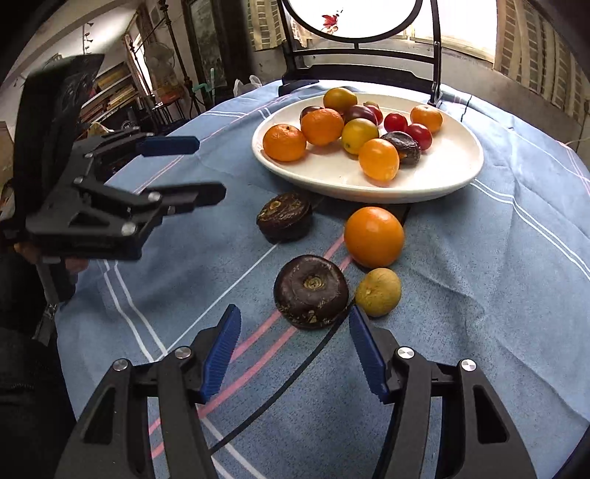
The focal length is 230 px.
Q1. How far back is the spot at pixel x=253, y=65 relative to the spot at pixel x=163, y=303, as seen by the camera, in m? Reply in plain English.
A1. How much farther the spot at pixel x=253, y=65 is than the spot at pixel x=163, y=303 from the camera: 1.052 metres.

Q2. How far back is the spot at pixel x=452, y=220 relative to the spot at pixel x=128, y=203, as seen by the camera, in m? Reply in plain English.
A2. How much farther the spot at pixel x=452, y=220 is than the spot at pixel x=128, y=203 from the camera: 0.058 metres.

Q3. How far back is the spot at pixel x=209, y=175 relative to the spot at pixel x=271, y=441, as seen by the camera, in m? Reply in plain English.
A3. How much farther the spot at pixel x=209, y=175 is than the spot at pixel x=271, y=441 from the camera: 0.163 metres.

